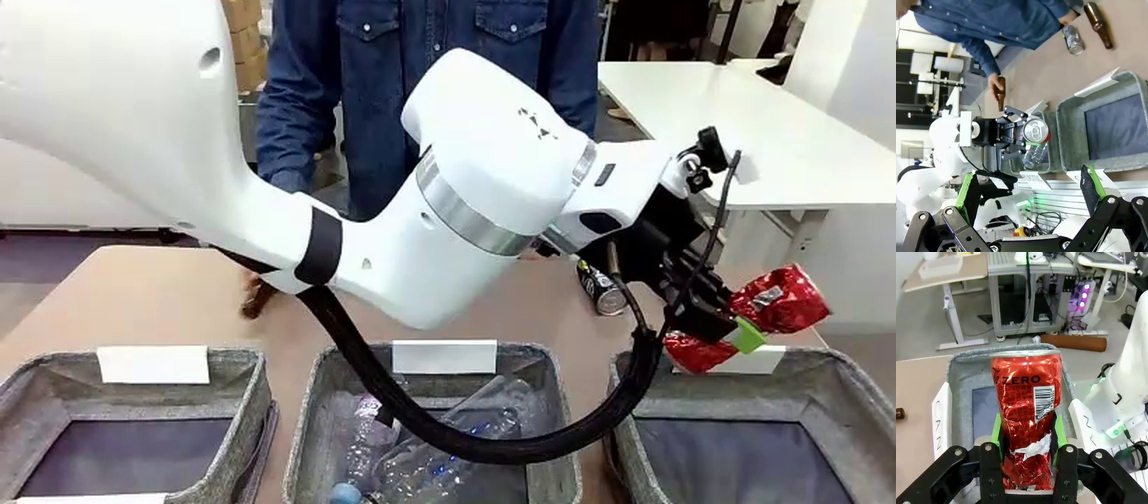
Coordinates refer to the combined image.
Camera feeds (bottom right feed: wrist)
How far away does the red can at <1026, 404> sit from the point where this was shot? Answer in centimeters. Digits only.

12.5

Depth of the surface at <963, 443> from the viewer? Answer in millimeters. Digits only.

342

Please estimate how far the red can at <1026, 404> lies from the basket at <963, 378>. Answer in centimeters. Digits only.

31.7

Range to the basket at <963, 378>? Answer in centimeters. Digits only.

41.2

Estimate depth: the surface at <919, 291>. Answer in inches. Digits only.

90.6

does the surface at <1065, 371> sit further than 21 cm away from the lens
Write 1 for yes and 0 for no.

1

